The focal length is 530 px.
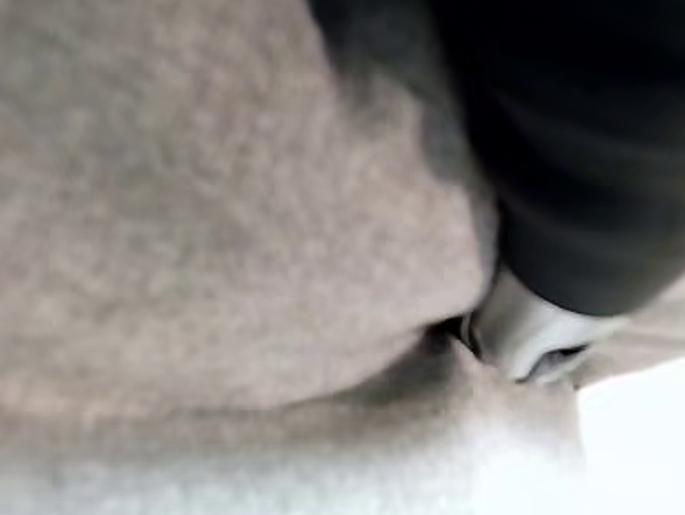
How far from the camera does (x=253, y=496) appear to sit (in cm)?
7.6

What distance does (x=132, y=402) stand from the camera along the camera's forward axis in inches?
2.87

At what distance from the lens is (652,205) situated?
2.62 inches

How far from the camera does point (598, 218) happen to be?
6.9 cm

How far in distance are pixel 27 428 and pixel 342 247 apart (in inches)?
1.74

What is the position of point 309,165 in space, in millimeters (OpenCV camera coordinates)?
(-4, -11, 67)

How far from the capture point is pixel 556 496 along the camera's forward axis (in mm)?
96

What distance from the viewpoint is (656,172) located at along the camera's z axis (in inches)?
2.47

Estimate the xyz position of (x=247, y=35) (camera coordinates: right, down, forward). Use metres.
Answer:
(-0.010, -0.024, 0.061)

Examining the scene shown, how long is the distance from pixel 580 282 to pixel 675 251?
0.014 m

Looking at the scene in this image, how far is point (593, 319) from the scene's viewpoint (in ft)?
0.276

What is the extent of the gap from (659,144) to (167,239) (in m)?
0.060

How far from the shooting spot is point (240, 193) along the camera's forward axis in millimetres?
67

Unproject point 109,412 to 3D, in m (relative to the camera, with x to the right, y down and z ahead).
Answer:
(-0.030, 0.020, 0.073)

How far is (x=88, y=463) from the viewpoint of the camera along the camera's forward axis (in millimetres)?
69

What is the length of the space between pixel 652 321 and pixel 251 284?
0.076m

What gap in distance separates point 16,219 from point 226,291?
0.075ft

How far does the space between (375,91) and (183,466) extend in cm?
5.5
